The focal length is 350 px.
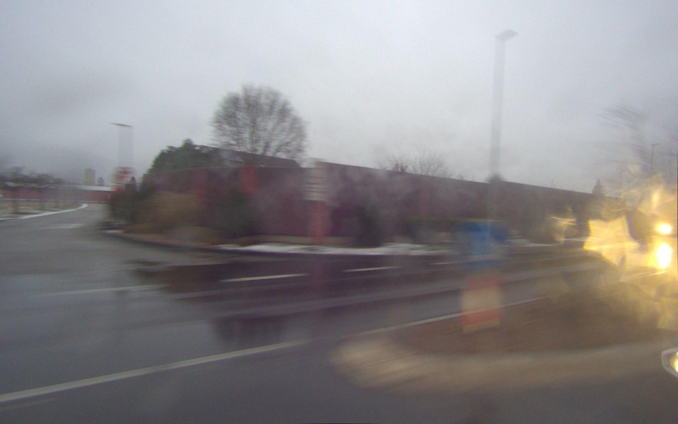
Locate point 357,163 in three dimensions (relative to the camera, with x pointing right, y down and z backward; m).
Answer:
(0.67, -2.05, -14.62)

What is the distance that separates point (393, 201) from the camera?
1586 centimetres

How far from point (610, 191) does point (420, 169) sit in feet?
33.6

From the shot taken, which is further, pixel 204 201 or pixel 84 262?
pixel 204 201

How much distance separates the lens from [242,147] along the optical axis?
129ft

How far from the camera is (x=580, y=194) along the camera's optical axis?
28.6 metres

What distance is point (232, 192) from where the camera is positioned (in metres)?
12.8

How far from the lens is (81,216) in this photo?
25216 mm

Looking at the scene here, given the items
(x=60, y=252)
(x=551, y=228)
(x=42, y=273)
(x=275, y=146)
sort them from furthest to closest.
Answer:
(x=275, y=146), (x=551, y=228), (x=60, y=252), (x=42, y=273)

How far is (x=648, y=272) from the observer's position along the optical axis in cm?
667

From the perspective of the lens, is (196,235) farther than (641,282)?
Yes

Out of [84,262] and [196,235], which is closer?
[84,262]

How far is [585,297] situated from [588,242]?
14.7 m

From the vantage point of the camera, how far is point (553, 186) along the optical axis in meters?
25.5

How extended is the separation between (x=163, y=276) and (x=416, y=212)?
38.2 ft

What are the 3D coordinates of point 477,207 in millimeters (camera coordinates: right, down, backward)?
(7080, -338, -18106)

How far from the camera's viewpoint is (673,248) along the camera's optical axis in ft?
21.7

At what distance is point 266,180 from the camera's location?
13.8 meters

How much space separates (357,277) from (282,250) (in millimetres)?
3284

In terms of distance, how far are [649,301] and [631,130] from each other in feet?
10.3

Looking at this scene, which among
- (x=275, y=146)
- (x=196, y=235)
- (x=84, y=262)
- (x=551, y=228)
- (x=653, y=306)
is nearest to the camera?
(x=653, y=306)

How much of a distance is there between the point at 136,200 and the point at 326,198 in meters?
9.26

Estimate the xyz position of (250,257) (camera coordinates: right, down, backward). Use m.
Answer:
(-2.73, 1.23, -10.39)
